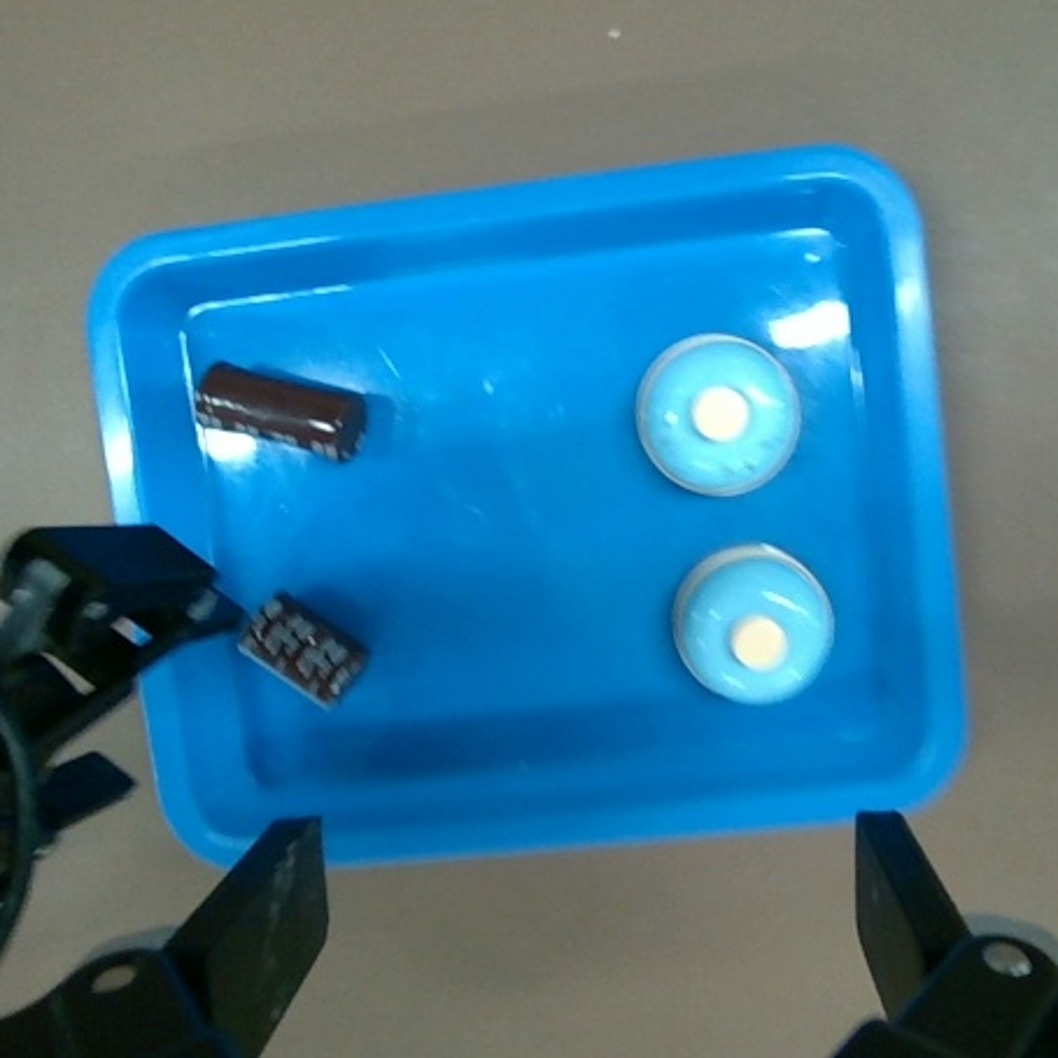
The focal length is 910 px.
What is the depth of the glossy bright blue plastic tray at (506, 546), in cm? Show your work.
Actual size ≈ 26.1 cm
Opposite edges: (494, 191), (569, 843)
Apparent size = √((569 − 494)² + (843 − 191)²) = 656 px
Distance = focal length × actual size ÷ apparent size = 910 × 26.1 ÷ 656 = 36.2 cm
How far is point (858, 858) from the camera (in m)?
0.145
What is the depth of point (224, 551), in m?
0.394
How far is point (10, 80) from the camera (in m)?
0.384
